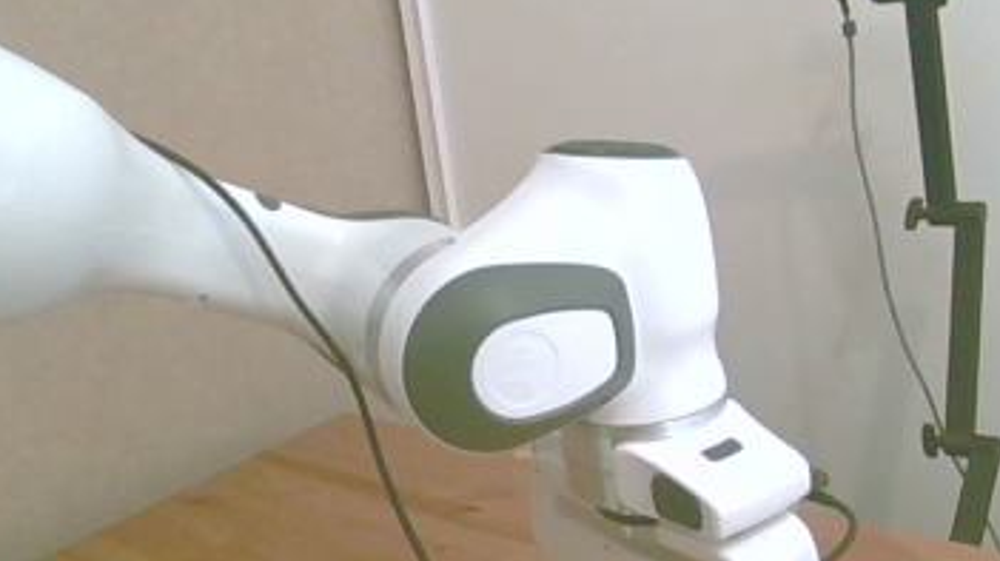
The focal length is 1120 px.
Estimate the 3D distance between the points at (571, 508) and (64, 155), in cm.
35.1
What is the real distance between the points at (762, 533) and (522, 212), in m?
0.185
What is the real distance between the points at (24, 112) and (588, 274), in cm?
23.5
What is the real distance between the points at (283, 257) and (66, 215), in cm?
15.9
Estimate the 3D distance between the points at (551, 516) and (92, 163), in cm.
34.8
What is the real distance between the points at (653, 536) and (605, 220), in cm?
17.5
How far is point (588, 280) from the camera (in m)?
0.492
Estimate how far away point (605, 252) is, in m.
0.507
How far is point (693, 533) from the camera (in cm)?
52.7
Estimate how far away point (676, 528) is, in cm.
53.5
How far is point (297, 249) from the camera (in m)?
0.557
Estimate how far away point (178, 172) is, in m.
0.513
